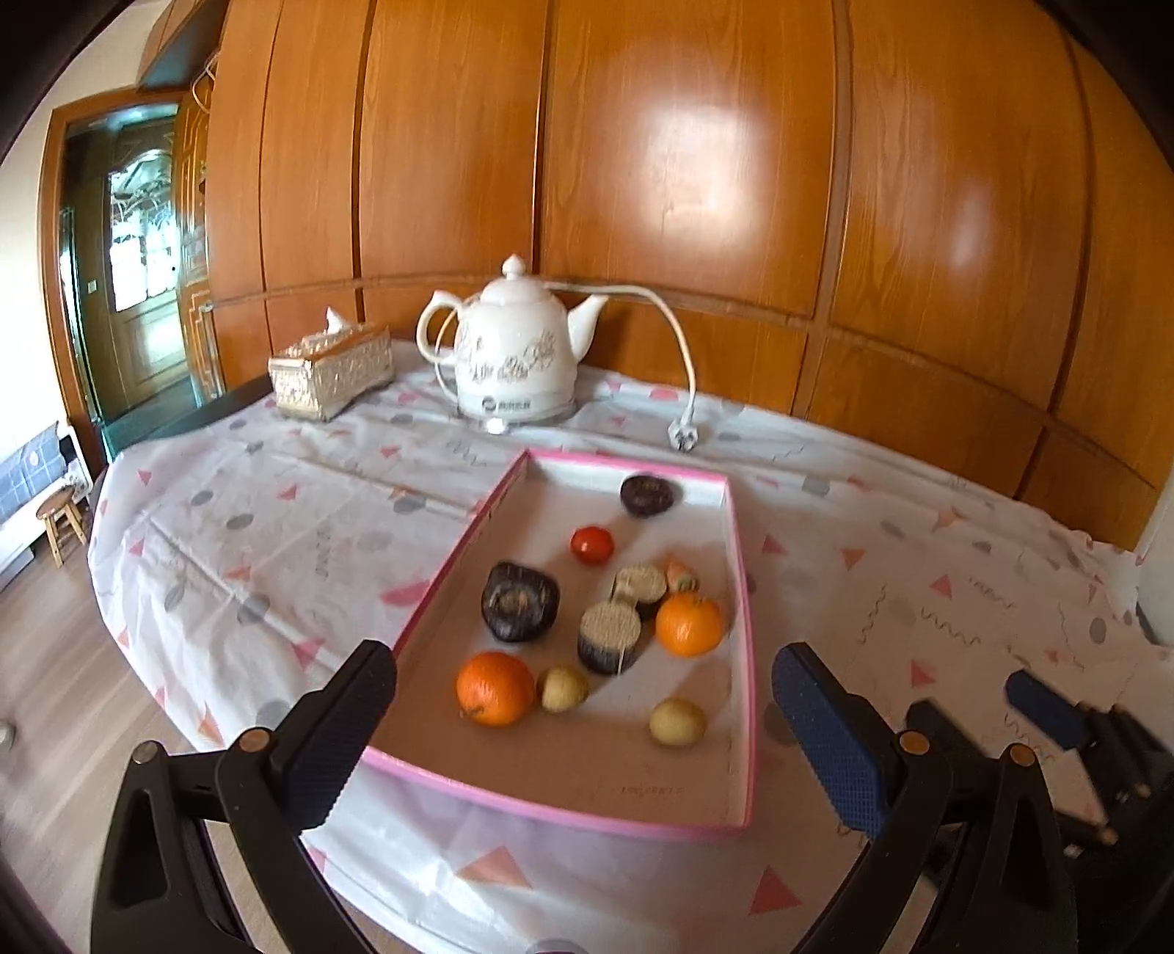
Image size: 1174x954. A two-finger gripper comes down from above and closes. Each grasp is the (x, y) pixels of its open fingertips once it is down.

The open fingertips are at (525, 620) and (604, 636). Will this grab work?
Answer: No

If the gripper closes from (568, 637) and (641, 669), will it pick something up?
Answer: Yes

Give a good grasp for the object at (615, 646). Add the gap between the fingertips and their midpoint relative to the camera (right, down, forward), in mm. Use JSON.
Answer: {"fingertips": [[572, 631], [642, 668]], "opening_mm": 47, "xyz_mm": [14, 79, 250]}

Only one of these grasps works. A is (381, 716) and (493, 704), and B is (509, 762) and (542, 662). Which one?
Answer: B

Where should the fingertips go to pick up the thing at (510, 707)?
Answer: [[440, 711], [554, 693]]

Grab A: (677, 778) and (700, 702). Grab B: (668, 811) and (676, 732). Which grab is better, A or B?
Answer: A

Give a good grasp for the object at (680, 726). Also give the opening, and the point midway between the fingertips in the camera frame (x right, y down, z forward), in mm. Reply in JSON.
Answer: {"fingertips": [[653, 701], [696, 765]], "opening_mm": 44, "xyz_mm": [47, 114, 211]}

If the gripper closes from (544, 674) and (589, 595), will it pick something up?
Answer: No

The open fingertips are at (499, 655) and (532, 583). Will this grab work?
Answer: Yes

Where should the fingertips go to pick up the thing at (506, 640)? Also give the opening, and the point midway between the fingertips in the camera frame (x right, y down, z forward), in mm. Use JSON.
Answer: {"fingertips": [[450, 623], [585, 595]], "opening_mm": 86, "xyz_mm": [-39, 60, 270]}

